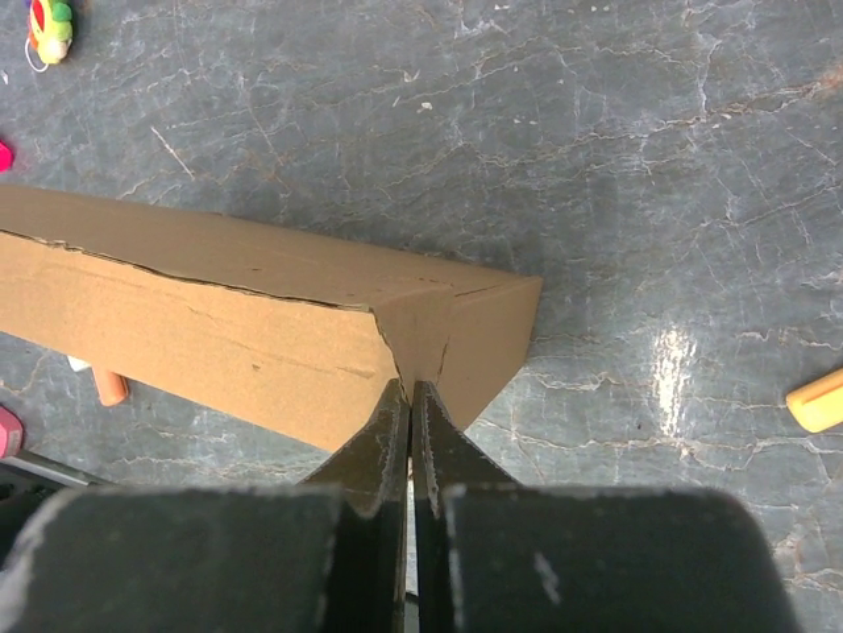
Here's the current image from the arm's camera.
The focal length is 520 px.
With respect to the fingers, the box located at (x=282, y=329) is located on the left.
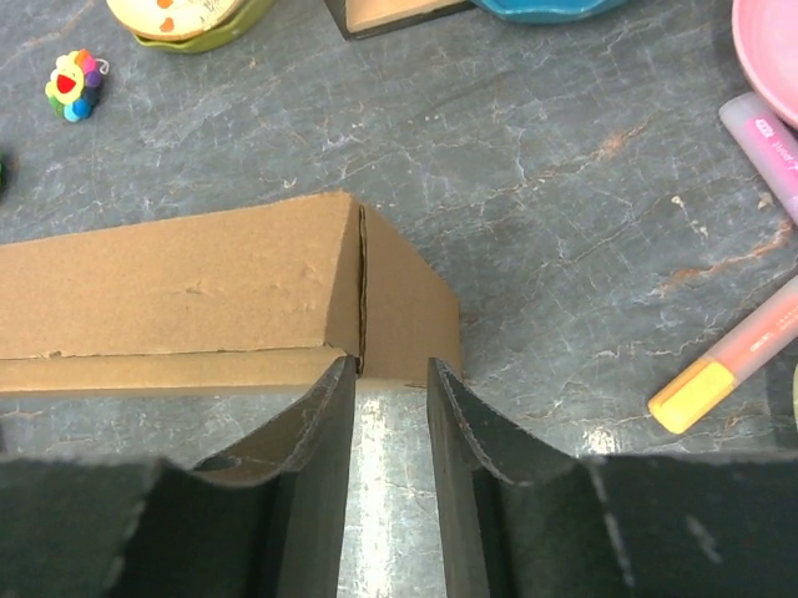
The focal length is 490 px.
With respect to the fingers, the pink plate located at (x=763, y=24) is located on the right.
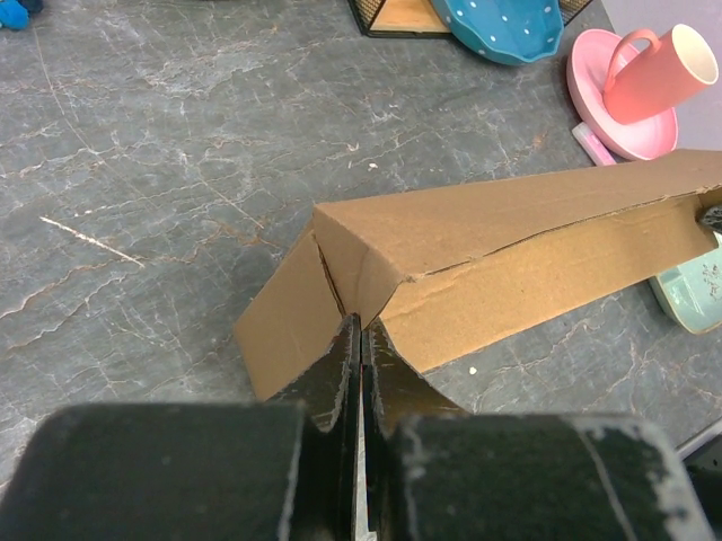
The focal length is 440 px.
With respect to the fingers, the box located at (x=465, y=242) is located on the right.
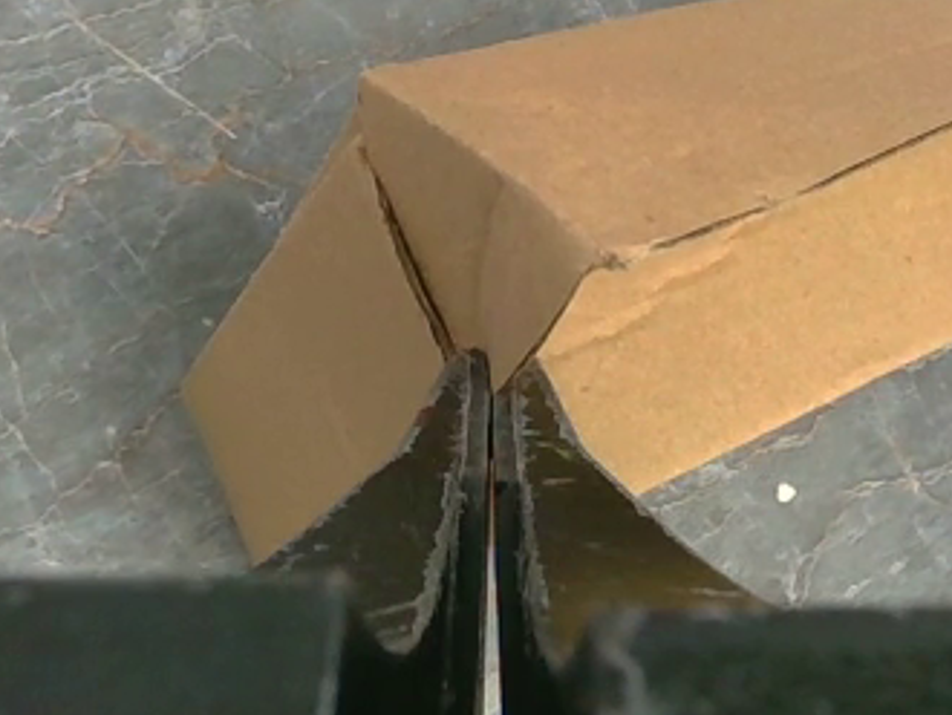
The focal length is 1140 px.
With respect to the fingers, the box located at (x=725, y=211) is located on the right.
